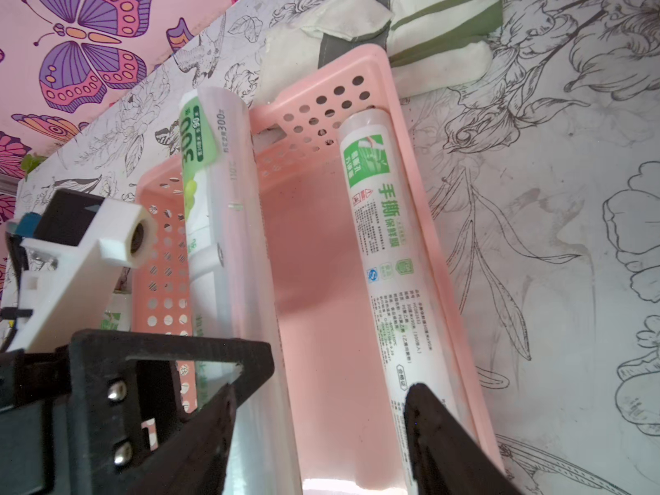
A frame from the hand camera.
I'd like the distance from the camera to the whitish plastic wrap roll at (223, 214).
16.3 centimeters.
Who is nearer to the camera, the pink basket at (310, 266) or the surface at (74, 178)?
Closer: the pink basket at (310, 266)
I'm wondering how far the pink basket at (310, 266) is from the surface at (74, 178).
It comes to 54.5 centimeters.
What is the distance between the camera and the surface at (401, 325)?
Estimated at 17.7 centimeters.
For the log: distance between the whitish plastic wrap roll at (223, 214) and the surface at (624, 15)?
Looks like 30.2 centimeters.
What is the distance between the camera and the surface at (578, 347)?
That's 18.0 centimeters.
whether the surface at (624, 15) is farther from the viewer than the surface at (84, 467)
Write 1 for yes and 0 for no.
1
